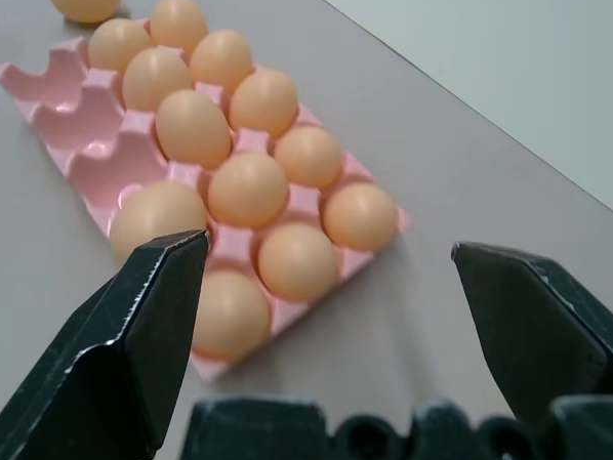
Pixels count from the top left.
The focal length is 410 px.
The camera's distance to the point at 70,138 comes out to 238 mm.
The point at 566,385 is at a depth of 65 mm.
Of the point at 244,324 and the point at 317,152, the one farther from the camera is the point at 317,152.
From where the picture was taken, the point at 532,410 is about 73 mm away.
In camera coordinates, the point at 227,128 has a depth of 233 mm.
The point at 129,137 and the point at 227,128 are 54 mm apart.
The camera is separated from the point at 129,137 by 221 mm.
